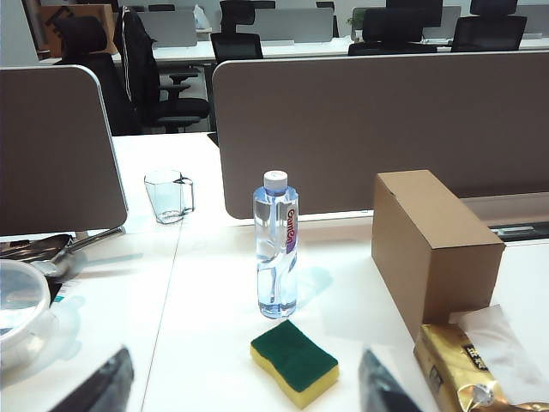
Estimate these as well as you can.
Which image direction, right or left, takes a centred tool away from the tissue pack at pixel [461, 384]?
Left.

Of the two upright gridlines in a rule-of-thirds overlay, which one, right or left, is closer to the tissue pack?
Right.

